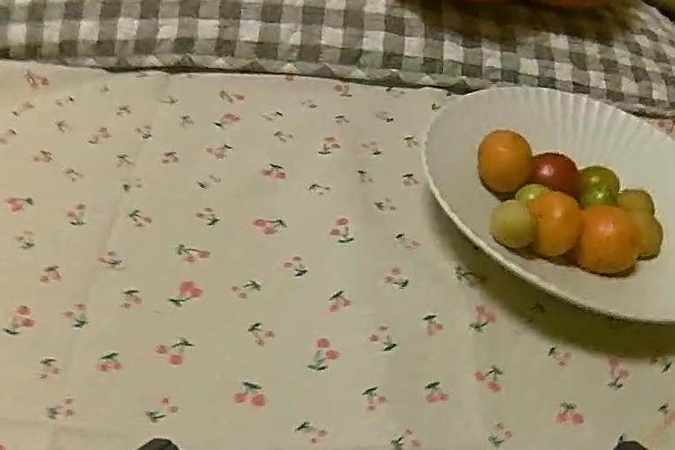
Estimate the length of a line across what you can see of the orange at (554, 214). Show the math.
Real span ~ 3.5 cm
Endpoints: (552, 191), (559, 256)
Span in pixels = sqrt((559 - 552)**2 + (256 - 191)**2) = 65 px
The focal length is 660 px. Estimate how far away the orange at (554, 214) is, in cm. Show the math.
Depth = focal length * real span / span in pixels = 660 * 3.5 / 65 = 35.5 cm
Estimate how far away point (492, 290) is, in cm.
35.8
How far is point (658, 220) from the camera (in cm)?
41.0
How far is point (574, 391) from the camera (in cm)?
32.1
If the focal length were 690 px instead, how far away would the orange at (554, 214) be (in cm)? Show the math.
Depth = focal length * real span / span in pixels = 690 * 3.5 / 65 = 37.2 cm
